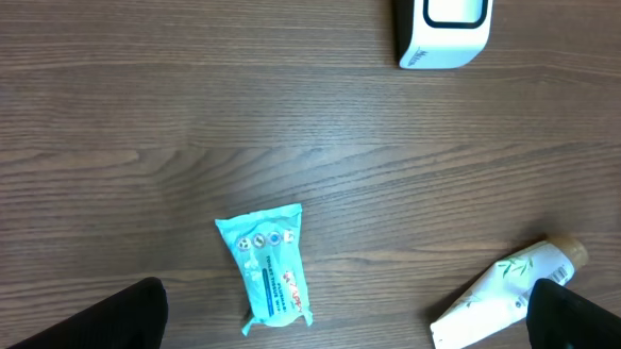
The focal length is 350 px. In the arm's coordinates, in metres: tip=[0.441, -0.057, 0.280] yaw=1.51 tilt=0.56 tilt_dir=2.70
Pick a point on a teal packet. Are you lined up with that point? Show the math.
Teal packet: at (261, 233)
Where the gripper would land: (281, 222)
Offset right in the picture ≈ -0.021 m
Offset up in the picture ≈ -0.010 m
Picture right, in the arm's axes = (cos(yaw), sin(yaw)) = (cos(1.51), sin(1.51)) = (0.061, 0.998)
Picture up, in the arm's axes = (-sin(yaw), cos(yaw)) = (-0.998, 0.061)
Move = offset right · picture right + offset up · picture up = -0.021 · (0.061, 0.998) + (-0.010) · (-0.998, 0.061) = (0.009, -0.022) m
Target = tip + move = (0.441, -0.057) + (0.009, -0.022) = (0.450, -0.079) m
Length of the move = √(0.009² + (-0.022)²) = 0.024 m
Lined up (within 0.02 m)? 0.024 ≥ 0.02, so no
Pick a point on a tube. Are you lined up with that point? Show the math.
Tube: at (490, 306)
Where the gripper would land: (281, 222)
Offset right in the picture ≈ 0.235 m
Offset up in the picture ≈ -0.096 m
Picture right, in the arm's axes = (cos(yaw), sin(yaw)) = (cos(1.51), sin(1.51)) = (0.061, 0.998)
Picture up, in the arm's axes = (-sin(yaw), cos(yaw)) = (-0.998, 0.061)
Move = offset right · picture right + offset up · picture up = 0.235 · (0.061, 0.998) + (-0.096) · (-0.998, 0.061) = (0.110, 0.229) m
Target = tip + move = (0.441, -0.057) + (0.110, 0.229) = (0.551, 0.172) m
Length of the move = √(0.110² + 0.229²) = 0.254 m
Lined up (within 0.02 m)? 0.254 ≥ 0.02, so no
